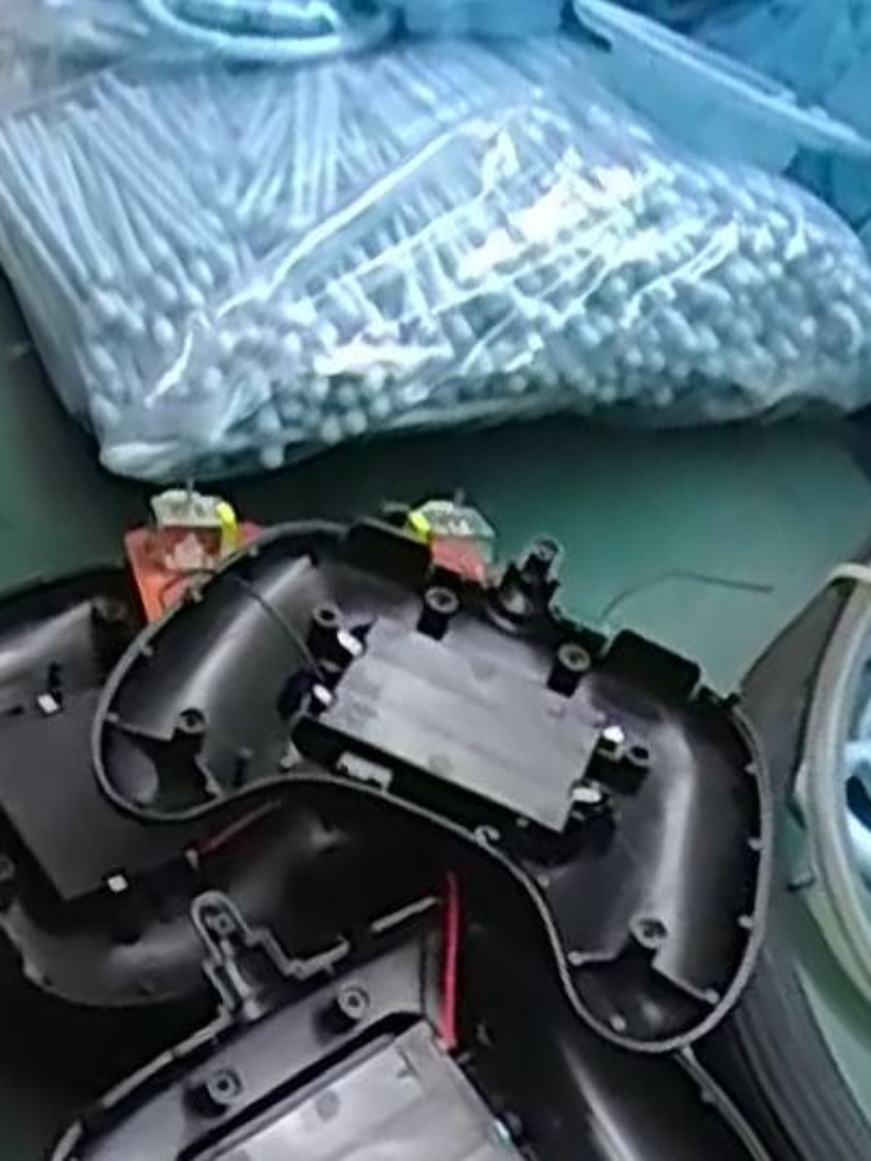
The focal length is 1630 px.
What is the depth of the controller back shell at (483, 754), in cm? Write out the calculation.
Endpoints: (137, 638), (763, 934)
Actual size ≈ 13.5 cm
Size in the image = sqrt((763 - 137)^2 + (934 - 638)^2) = 692 px
Depth = focal length * actual size / size in the image = 1630 * 13.5 / 692 = 31.8 cm
